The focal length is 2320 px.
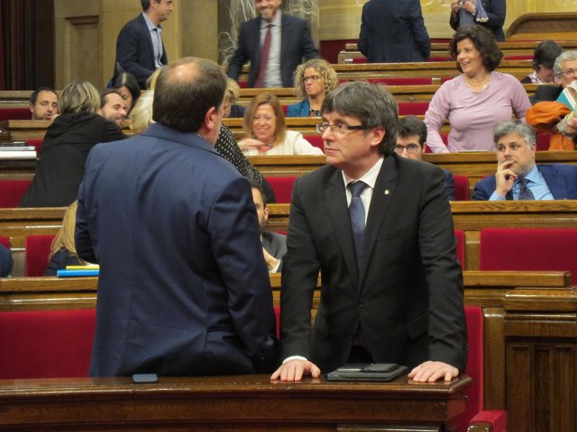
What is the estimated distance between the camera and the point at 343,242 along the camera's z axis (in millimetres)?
5277

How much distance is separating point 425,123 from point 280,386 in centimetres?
683

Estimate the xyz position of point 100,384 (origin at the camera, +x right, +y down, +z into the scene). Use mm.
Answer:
(-369, 331, 4551)

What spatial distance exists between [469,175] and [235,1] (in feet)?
35.9

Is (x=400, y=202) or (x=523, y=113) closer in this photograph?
(x=400, y=202)

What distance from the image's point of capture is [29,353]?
6.37m

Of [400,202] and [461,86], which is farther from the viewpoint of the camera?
[461,86]

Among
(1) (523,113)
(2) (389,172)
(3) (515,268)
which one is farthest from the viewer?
(1) (523,113)

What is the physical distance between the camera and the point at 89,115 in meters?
11.0

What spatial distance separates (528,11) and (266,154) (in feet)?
43.8

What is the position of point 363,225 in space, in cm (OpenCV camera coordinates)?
(17, 2, 536)

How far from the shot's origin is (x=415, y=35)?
683 inches

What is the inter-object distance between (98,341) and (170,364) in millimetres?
276

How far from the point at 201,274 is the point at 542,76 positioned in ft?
33.1

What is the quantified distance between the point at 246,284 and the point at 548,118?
6817 mm

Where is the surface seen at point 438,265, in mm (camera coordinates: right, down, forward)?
(329, 108, 5082)

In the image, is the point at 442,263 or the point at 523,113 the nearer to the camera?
the point at 442,263

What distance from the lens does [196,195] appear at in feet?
16.0

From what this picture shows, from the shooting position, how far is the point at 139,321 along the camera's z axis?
4934 mm

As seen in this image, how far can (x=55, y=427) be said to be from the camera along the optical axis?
4.57m

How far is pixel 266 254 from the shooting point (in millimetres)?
7754

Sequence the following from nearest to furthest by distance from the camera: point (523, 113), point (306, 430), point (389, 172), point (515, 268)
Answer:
1. point (306, 430)
2. point (389, 172)
3. point (515, 268)
4. point (523, 113)

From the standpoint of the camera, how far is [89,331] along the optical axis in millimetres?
6434
